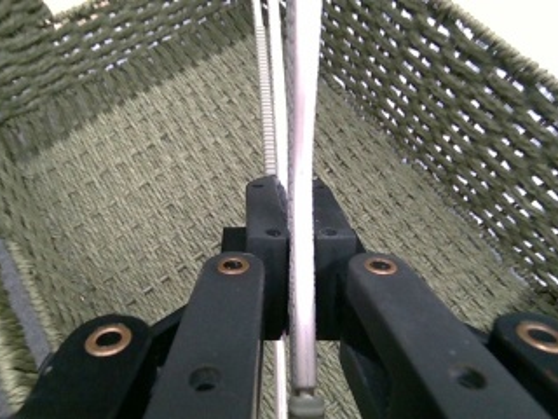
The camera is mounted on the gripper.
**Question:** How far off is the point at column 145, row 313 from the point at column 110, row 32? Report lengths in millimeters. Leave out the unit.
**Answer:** 216

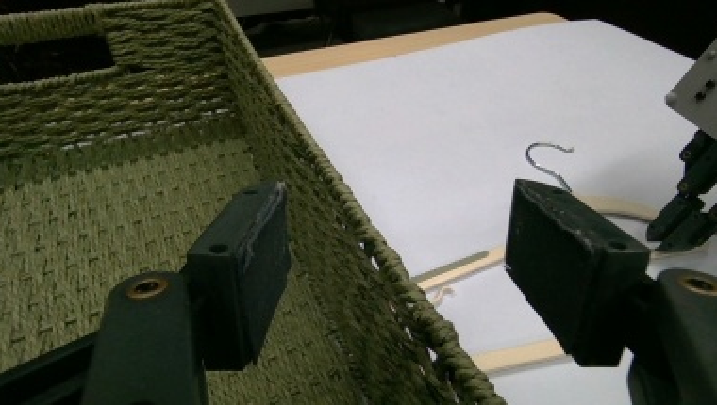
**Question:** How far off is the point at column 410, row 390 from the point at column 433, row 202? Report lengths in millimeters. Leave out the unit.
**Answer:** 208

